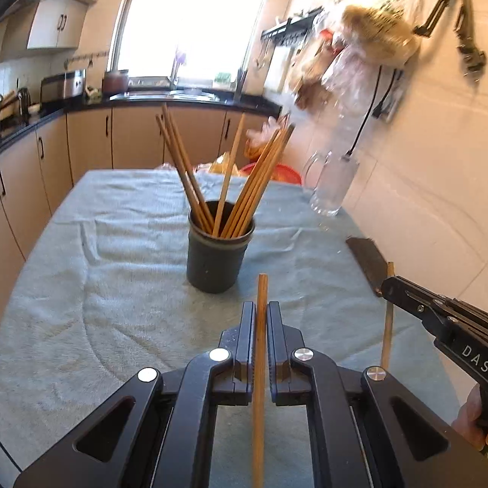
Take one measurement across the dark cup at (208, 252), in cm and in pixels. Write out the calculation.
True span: about 6.9 cm
Opposite edges: (188, 250), (243, 258)
Span in the image = sqrt((243 - 188)^2 + (258 - 250)^2) = 56 px
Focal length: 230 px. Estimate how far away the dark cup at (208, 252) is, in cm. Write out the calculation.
Distance = focal length * true span / span in the image = 230 * 6.9 / 56 = 28.3 cm
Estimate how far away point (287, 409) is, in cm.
21.3
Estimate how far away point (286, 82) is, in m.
1.208
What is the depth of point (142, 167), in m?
1.345
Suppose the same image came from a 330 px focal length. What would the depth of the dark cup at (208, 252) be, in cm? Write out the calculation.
Distance = focal length * true span / span in the image = 330 * 6.9 / 56 = 40.7 cm
